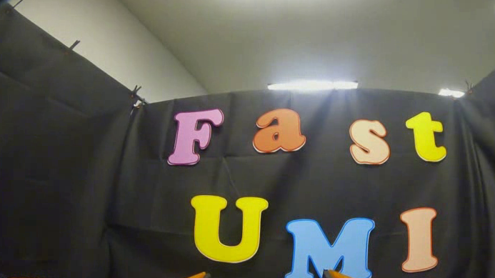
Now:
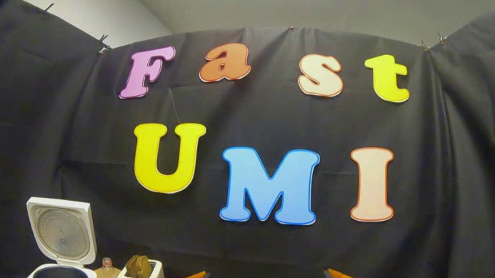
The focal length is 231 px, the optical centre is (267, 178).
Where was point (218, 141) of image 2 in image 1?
[278, 213]
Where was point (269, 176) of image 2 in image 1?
[330, 243]
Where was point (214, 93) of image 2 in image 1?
[271, 165]
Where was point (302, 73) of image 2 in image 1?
[353, 141]
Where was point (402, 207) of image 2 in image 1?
[444, 255]
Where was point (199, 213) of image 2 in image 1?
[264, 277]
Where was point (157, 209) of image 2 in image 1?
[221, 275]
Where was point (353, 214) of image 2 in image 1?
[404, 267]
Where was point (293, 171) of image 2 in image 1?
[352, 238]
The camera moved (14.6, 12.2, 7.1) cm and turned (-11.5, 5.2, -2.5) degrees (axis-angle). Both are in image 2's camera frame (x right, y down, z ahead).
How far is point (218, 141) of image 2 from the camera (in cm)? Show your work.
Same point in image 1: (278, 213)
Lens distortion: too large to triangulate
Estimated depth ~ 78.8 cm
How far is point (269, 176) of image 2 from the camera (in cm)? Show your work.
Same point in image 1: (330, 243)
Lens distortion: too large to triangulate
Estimated depth ~ 77.2 cm
